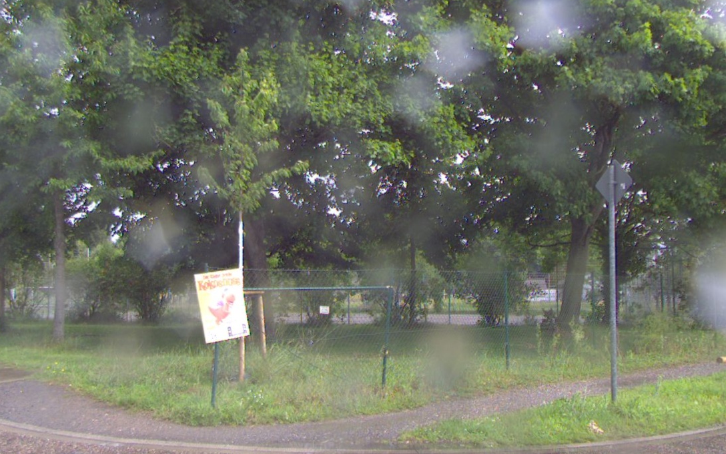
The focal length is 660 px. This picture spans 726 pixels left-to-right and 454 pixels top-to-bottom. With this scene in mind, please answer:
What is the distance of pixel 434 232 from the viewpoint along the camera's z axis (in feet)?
89.3

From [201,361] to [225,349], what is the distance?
4.49 ft

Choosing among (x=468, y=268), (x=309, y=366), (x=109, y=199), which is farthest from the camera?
(x=468, y=268)

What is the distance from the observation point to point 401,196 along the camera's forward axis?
27074 millimetres

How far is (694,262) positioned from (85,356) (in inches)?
1064

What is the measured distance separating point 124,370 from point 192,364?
1908 millimetres

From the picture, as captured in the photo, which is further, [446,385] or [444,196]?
[444,196]

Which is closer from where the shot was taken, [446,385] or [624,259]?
[446,385]

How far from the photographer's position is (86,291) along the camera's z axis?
108 ft

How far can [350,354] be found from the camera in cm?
1342

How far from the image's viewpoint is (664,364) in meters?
13.1

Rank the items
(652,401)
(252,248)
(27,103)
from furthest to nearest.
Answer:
(252,248) → (27,103) → (652,401)

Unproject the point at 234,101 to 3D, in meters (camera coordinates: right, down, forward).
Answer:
(-2.16, -2.02, 10.97)

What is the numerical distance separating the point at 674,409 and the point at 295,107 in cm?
803

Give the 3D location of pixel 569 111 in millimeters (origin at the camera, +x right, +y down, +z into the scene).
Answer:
(4488, -2433, 15218)

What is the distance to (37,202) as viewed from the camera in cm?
1703

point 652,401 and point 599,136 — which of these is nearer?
point 652,401

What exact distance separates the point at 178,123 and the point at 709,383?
10.3m

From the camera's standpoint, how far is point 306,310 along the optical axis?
32052 mm

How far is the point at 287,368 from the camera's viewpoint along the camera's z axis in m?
10.3

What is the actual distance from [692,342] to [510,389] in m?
8.83

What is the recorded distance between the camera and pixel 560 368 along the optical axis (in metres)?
11.7

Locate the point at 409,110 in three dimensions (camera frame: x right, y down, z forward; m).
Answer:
(0.94, -2.32, 14.01)
